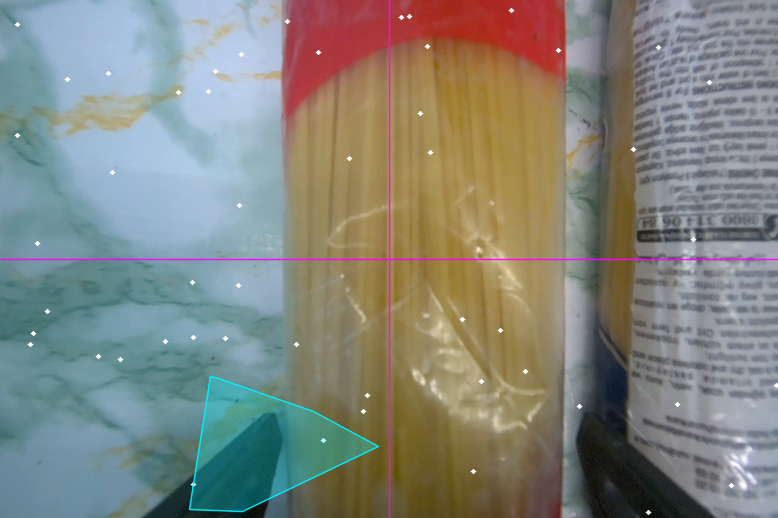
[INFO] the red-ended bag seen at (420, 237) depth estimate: 7 cm.
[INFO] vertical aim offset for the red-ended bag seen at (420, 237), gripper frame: Up by 6 cm.
